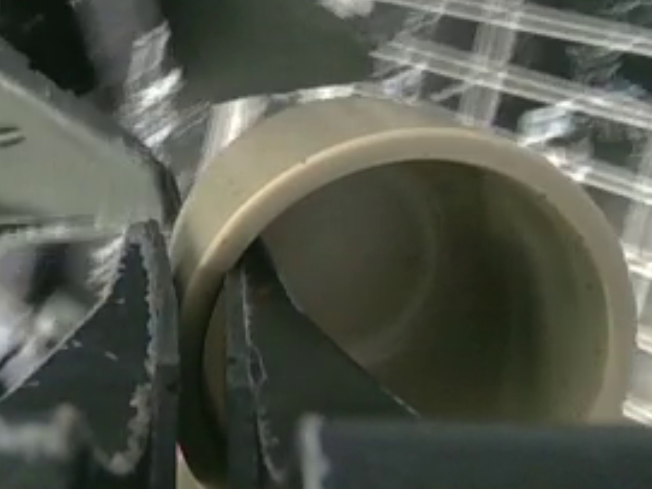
Weighing the spot at (518, 213) against the spot at (85, 210) for camera distance, the nearer is the spot at (518, 213).
The z-distance from the camera to the spot at (321, 475) is 42 millimetres.
In this image, the depth of the spot at (398, 283) is roughly 178 millimetres.
